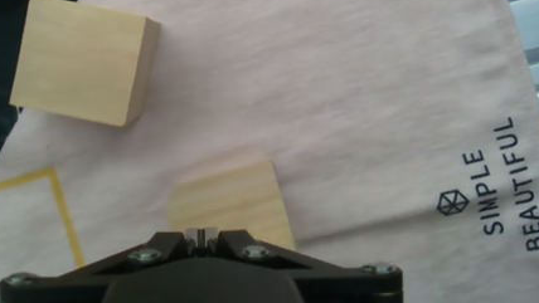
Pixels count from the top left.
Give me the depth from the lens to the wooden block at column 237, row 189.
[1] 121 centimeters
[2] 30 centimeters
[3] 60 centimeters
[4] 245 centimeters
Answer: 2
